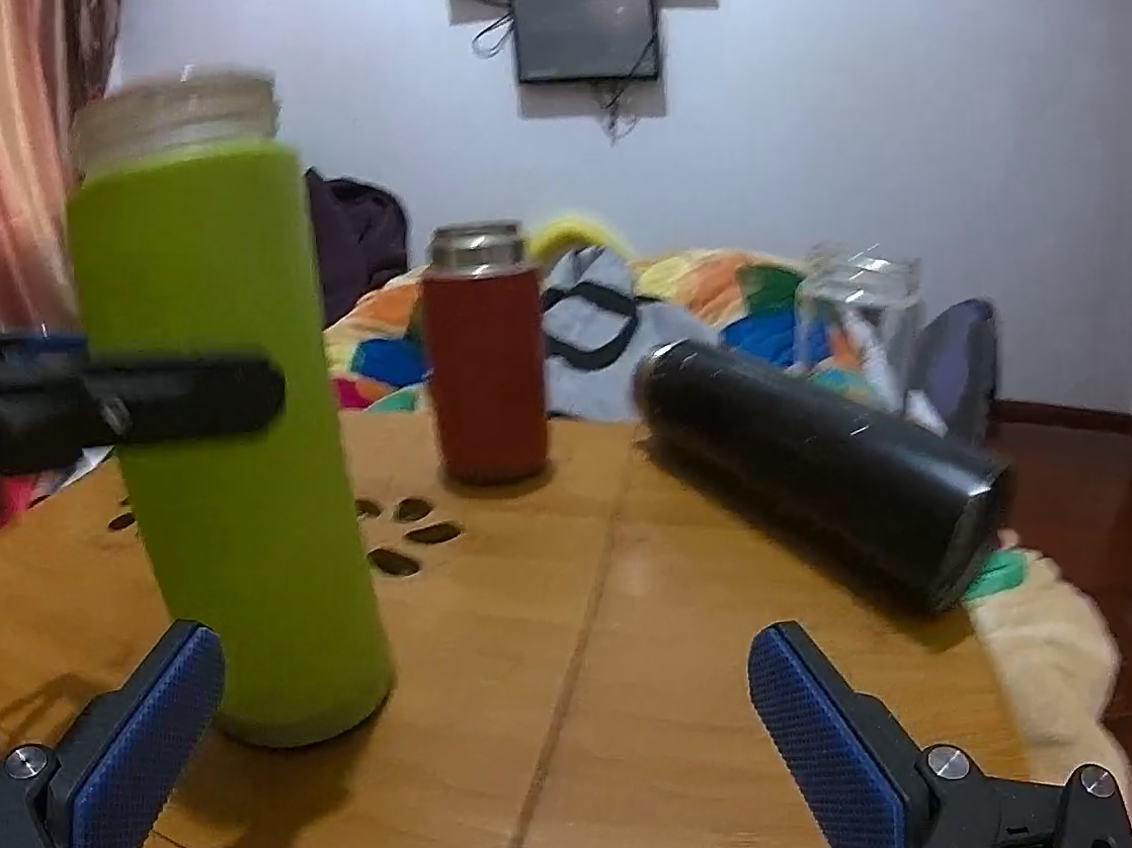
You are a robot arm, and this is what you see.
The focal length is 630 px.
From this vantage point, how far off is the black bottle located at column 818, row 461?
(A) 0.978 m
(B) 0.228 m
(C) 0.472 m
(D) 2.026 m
B

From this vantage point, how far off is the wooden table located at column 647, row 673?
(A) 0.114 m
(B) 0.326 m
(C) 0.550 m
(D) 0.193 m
D

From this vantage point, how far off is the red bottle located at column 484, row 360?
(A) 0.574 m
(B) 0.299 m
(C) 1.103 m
B

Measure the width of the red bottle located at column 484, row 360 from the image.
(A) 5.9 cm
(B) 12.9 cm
A

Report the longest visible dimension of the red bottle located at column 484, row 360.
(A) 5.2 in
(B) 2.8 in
A

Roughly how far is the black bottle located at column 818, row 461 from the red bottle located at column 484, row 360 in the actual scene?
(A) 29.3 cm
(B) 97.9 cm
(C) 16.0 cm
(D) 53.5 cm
C

